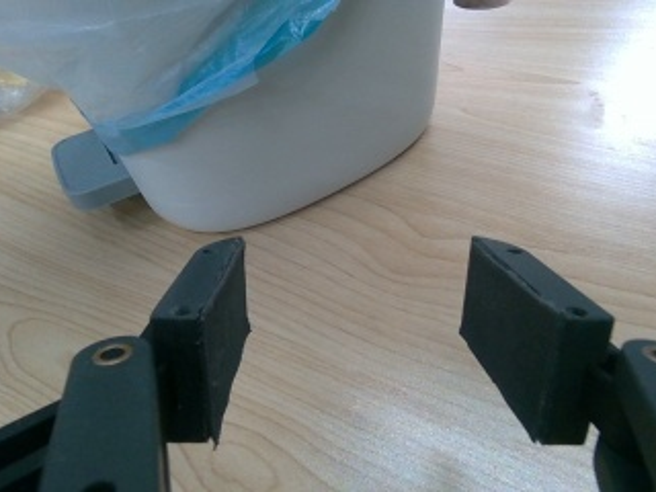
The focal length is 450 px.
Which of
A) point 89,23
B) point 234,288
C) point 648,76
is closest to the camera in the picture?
point 234,288

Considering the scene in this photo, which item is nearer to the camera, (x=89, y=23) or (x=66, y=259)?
(x=89, y=23)

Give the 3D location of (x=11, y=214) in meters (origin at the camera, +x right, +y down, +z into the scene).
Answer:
(-0.187, -0.019, 0.255)

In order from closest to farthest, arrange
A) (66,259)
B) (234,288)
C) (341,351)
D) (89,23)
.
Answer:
(234,288) < (89,23) < (341,351) < (66,259)

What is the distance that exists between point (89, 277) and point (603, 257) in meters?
0.229

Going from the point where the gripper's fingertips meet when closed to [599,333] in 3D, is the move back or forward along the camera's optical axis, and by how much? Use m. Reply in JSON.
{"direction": "back", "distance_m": 0.042}

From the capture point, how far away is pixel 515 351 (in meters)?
0.084

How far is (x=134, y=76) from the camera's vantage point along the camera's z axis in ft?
0.486

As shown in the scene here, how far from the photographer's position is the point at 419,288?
7.19 inches

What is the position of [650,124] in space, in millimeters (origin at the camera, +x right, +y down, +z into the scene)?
(171, -65, 239)

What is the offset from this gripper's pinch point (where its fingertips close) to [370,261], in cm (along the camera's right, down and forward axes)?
(1.2, -0.2, 8.3)

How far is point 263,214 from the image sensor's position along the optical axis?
214mm

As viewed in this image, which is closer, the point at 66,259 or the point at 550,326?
the point at 550,326

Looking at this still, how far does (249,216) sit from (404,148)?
0.308 ft

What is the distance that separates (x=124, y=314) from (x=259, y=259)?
0.064 meters

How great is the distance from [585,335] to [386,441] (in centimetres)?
8.9

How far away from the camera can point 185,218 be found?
0.212 m

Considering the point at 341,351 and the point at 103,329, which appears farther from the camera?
the point at 103,329

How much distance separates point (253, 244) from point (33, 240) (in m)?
0.125

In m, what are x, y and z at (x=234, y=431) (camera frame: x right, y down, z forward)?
(-0.032, 0.063, 0.150)

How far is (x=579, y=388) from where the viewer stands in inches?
2.90

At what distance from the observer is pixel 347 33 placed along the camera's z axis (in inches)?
6.96

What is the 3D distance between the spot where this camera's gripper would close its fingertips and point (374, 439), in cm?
6.3

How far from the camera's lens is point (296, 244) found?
20.9cm

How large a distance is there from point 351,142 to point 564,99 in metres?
0.144

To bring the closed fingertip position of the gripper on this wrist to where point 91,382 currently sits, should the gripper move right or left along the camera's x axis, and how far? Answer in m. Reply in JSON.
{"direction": "left", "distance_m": 0.038}

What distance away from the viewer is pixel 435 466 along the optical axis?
135 millimetres
